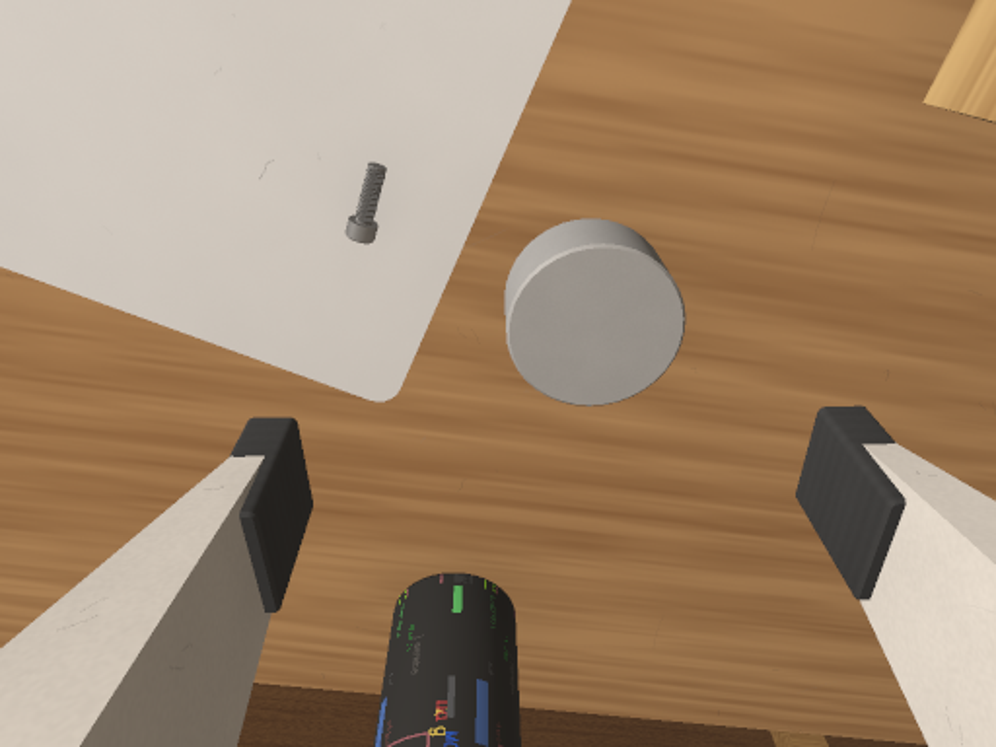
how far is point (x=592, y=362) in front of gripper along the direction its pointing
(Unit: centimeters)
9.6 centimetres
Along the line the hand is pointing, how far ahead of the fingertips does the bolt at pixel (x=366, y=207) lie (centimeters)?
11.5 centimetres
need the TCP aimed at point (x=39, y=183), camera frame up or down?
up
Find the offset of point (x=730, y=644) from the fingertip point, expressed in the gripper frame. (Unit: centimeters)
9.9 centimetres to the right, 19.9 centimetres down, 11.8 centimetres forward
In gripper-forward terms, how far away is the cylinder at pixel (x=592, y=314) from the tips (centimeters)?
9.6 centimetres
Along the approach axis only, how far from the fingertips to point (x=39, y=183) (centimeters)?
12.3 centimetres
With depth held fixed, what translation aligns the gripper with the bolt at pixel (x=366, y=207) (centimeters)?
4.8 centimetres to the left, 0.7 centimetres up
